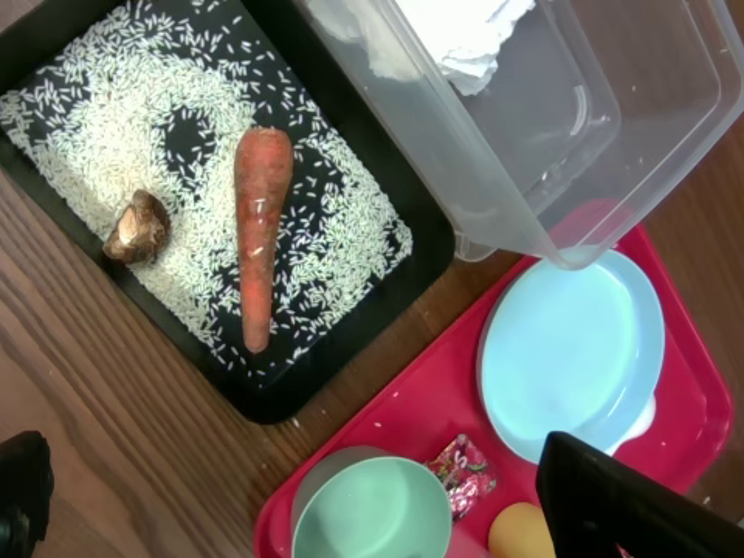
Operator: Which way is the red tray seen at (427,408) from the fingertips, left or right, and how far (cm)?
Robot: Estimate: 10.1 centimetres right.
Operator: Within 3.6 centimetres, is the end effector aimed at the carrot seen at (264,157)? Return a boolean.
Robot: True
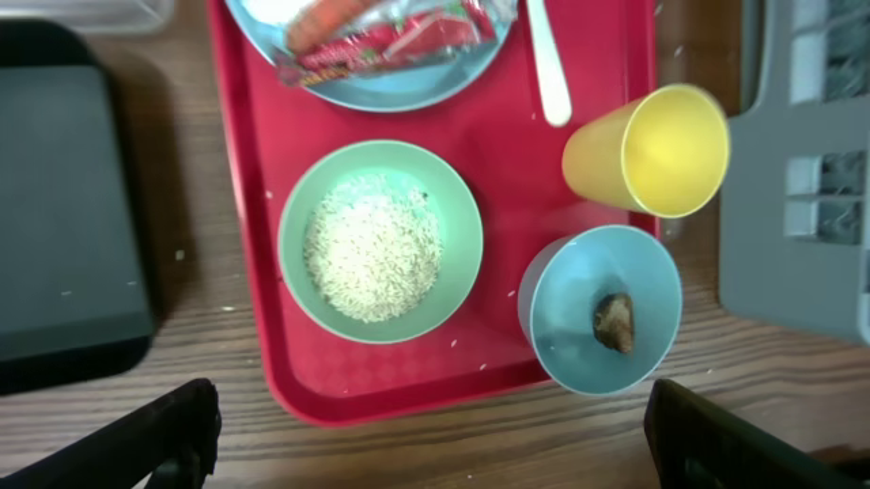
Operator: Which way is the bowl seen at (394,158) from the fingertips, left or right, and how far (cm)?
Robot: Estimate: 2.5 centimetres left.
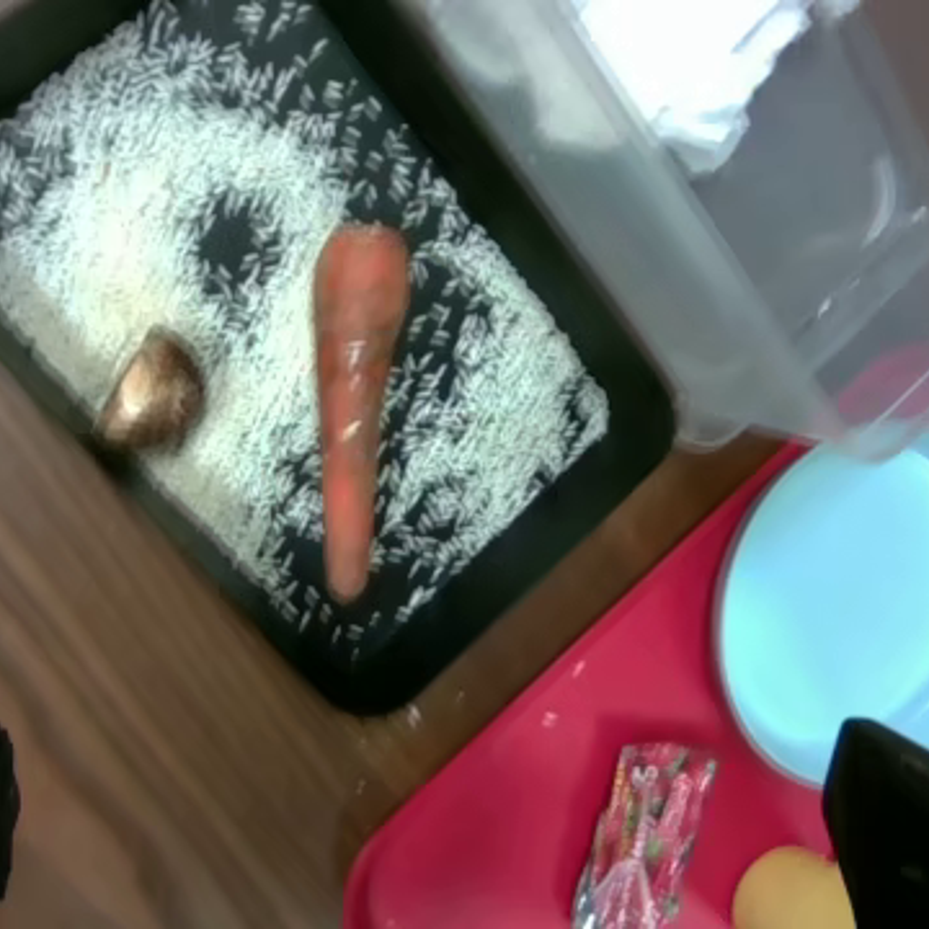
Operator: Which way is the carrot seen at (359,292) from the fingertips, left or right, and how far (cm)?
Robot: Estimate: 2.4 centimetres left.
